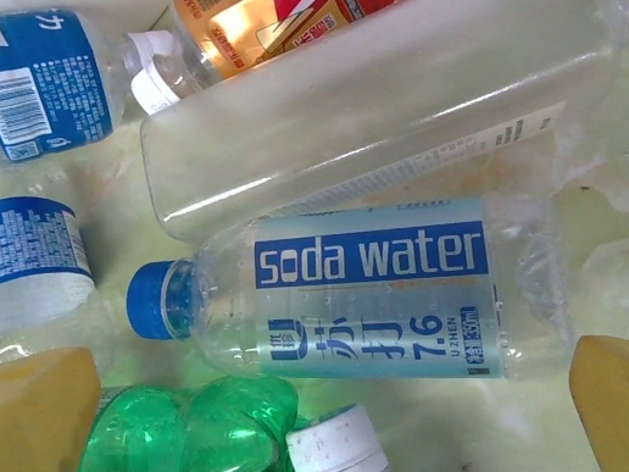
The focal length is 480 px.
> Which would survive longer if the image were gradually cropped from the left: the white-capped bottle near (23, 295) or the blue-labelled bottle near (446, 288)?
The blue-labelled bottle.
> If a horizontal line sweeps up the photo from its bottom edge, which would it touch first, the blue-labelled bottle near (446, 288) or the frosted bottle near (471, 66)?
The blue-labelled bottle.
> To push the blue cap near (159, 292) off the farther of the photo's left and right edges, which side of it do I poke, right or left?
Left.
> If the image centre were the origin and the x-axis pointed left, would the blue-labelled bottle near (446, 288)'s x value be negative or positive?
Negative.
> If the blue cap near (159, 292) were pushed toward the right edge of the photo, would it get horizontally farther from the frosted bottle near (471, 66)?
No.
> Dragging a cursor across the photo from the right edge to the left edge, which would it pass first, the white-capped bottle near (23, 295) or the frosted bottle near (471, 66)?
The frosted bottle.
